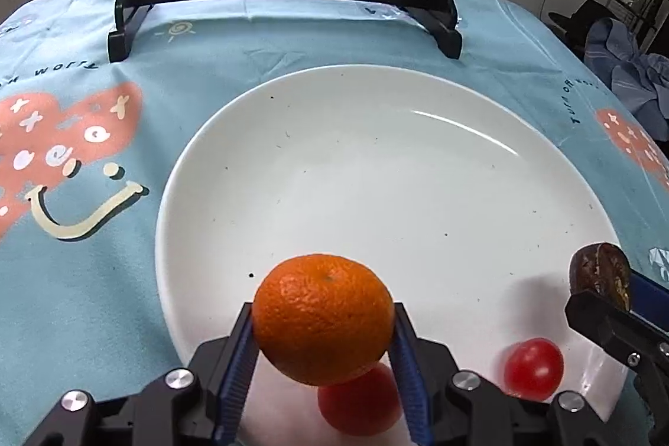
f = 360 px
Which side of the big orange mandarin near (322, 313), right or left from the camera's view, is farther from the red tomato near (533, 364) for a hand to reach in?
=> left
Counting pixel columns from the left edge, does the red tomato near (533, 364) sit in a lower-numbered column than the big orange mandarin near (322, 313)?
=> no
